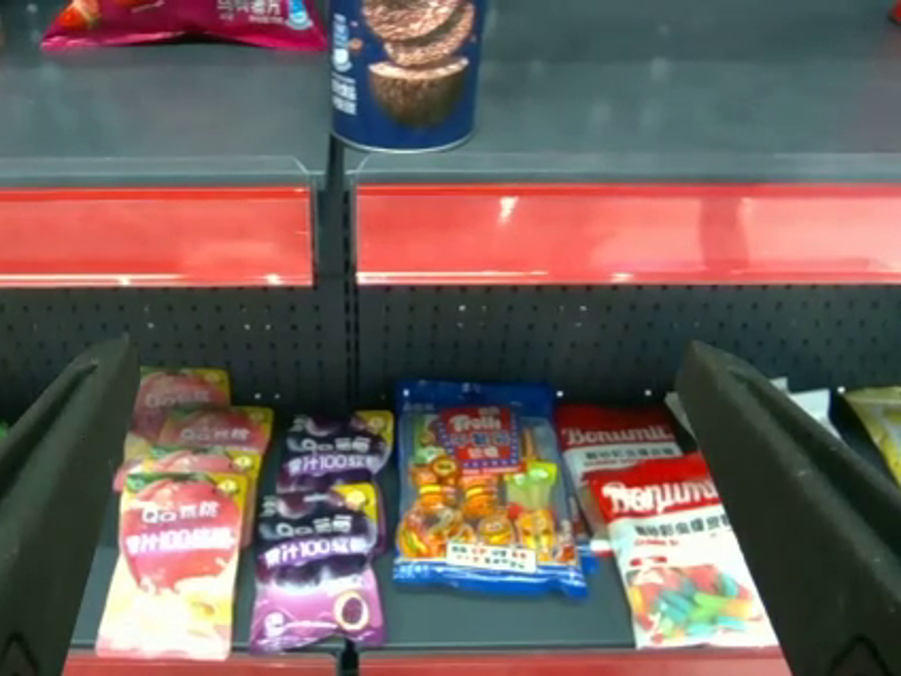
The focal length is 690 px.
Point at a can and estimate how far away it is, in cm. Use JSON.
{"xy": [406, 41], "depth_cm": 26.5}
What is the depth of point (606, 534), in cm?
61.6
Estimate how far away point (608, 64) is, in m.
0.38
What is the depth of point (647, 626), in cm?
57.2
